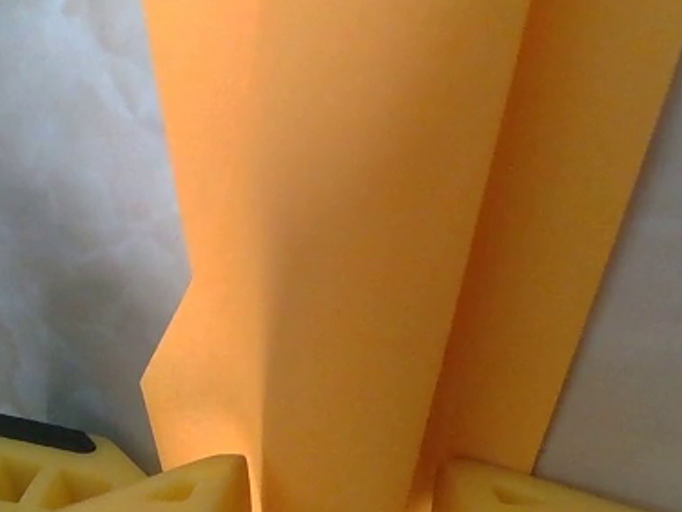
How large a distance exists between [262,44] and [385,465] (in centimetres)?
4.9

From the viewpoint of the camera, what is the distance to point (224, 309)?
0.103m

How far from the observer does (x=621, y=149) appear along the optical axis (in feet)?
0.219

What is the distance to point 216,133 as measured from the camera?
0.101 m

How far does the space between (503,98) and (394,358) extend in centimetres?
2.9

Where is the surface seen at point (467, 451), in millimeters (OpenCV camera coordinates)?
(15, 23, 85)

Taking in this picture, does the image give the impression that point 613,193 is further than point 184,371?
No

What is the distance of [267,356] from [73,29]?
2.86 inches

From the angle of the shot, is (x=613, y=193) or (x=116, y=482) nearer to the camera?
(x=613, y=193)

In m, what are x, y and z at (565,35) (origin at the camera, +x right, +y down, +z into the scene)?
(0.021, -0.020, 0.064)

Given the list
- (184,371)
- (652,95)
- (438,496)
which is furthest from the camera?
(184,371)

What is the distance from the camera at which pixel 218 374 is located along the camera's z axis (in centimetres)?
10.8

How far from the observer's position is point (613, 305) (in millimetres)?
73

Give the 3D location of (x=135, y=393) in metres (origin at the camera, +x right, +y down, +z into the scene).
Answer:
(-0.039, 0.026, 0.137)

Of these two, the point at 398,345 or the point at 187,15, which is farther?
the point at 187,15

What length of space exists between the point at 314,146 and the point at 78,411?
10.5 centimetres

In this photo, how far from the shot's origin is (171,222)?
4.63 inches

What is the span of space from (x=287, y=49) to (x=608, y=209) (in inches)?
1.43

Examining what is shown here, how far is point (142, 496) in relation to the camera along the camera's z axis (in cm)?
8.0

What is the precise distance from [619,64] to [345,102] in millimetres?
26

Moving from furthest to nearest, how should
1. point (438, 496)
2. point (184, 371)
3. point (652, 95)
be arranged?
point (184, 371) → point (438, 496) → point (652, 95)

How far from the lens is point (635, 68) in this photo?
6.3 cm

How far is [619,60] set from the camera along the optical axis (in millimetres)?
63
